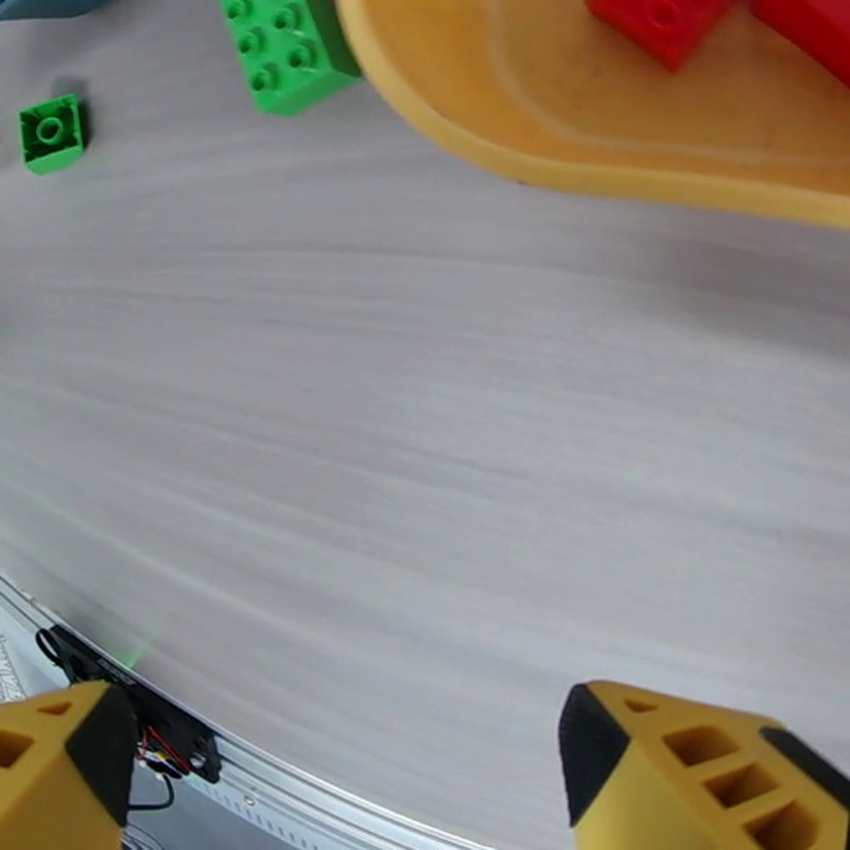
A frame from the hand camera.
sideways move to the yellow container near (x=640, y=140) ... Right by 75 millimetres
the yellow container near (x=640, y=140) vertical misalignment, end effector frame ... Up by 94 millimetres
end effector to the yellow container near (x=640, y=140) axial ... 93 millimetres
